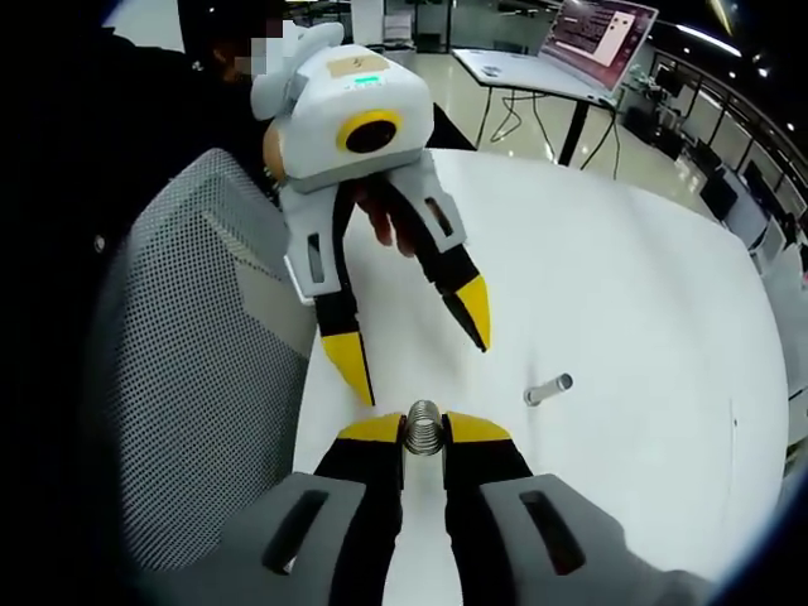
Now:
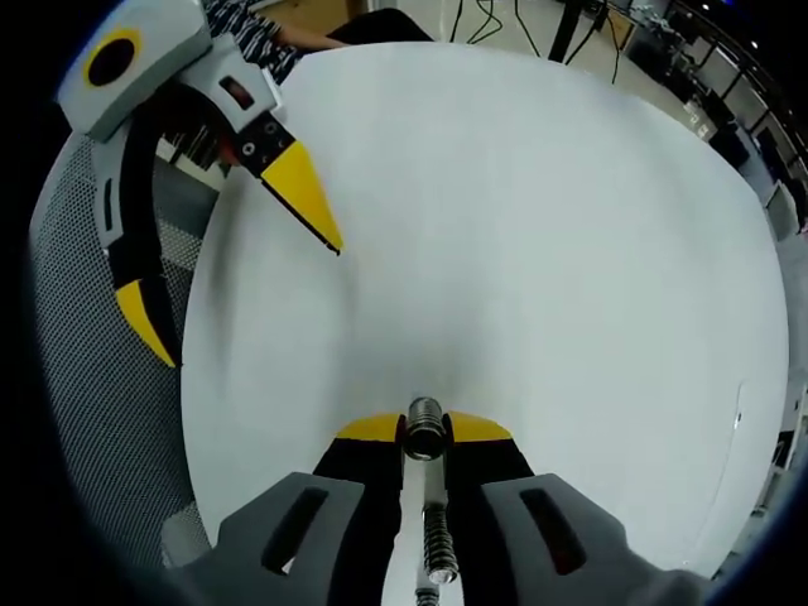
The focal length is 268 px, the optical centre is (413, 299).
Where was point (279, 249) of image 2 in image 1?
[411, 317]
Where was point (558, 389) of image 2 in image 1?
[596, 402]
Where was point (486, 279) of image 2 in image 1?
[550, 339]
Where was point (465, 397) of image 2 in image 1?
[545, 409]
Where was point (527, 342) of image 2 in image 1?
[575, 375]
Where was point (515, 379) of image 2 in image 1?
[572, 397]
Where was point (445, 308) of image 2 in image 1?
[529, 357]
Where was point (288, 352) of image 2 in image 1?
[427, 389]
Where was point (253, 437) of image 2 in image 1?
hidden
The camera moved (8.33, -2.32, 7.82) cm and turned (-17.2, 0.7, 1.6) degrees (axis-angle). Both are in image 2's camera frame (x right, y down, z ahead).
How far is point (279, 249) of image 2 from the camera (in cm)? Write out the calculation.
Same point in image 1: (411, 317)
Lens distortion: too large to triangulate
Depth by eye ~ 16.0 cm
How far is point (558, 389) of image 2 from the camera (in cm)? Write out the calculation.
Same point in image 1: (596, 402)
Lens distortion: too large to triangulate
Depth by eye ~ 13.3 cm
